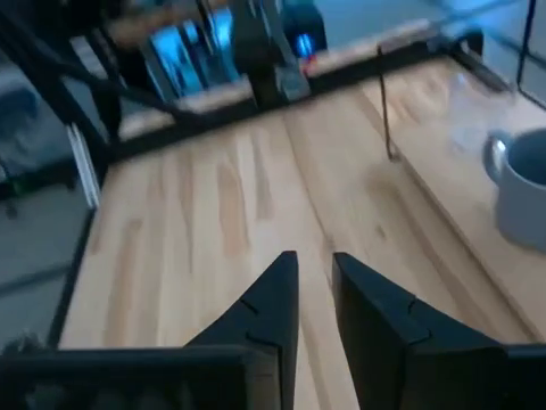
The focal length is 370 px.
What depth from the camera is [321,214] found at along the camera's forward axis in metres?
0.53

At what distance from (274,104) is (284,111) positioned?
0.03m

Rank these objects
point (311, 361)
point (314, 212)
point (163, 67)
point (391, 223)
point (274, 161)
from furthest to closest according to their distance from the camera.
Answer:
point (163, 67) → point (274, 161) → point (314, 212) → point (391, 223) → point (311, 361)

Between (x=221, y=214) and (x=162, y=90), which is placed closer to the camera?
(x=221, y=214)

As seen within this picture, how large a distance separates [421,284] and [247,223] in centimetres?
25.8

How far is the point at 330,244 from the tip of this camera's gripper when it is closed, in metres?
0.38

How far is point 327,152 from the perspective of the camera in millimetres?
619

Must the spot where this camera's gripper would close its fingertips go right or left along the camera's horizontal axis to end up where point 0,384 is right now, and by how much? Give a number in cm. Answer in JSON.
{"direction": "left", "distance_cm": 4.1}

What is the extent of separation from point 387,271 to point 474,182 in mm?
148

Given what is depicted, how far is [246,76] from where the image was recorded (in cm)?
74.0

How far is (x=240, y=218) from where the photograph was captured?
567 millimetres

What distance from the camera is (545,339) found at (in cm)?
29.7

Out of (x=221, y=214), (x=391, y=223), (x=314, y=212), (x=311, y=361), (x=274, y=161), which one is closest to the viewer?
(x=311, y=361)

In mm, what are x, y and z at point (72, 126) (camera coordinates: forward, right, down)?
(701, -372, -145)

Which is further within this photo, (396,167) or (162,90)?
(162,90)

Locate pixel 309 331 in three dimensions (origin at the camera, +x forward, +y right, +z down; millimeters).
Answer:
(410, 41, 141)

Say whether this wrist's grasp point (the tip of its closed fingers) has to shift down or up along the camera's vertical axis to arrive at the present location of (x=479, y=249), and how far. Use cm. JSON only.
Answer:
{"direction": "down", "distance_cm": 2.7}

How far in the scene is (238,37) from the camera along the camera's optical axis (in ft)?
2.18

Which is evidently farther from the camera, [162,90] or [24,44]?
[162,90]

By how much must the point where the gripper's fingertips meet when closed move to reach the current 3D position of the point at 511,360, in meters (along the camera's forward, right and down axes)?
(-0.070, 0.010, -0.002)

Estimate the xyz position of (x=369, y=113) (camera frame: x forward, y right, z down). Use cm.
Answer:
(66.4, 17.4, -16.6)

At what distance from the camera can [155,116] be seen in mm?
847

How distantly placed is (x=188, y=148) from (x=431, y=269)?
0.52 meters

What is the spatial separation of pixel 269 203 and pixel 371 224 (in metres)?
0.16

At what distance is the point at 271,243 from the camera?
515 mm

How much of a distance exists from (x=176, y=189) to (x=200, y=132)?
16.3cm

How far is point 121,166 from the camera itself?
77.0 cm
